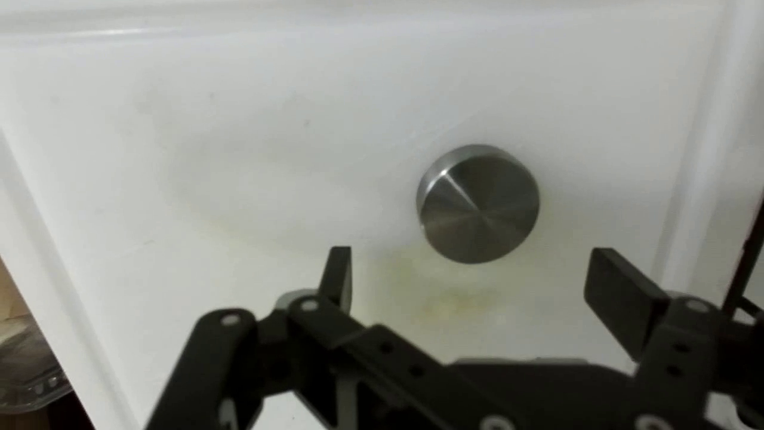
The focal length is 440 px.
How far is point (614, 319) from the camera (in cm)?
14.0
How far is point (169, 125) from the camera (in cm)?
15.1
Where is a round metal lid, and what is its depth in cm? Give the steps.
Location: (478, 202)
Edges: (422, 225), (535, 180)
Apparent span = sqrt((535 - 422)^2 + (225 - 180)^2) = 122 px
Real span ≈ 4.5 cm
Depth = focal length * real span / apparent span = 440 * 4.5 / 122 = 16.2 cm
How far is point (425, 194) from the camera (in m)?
0.163
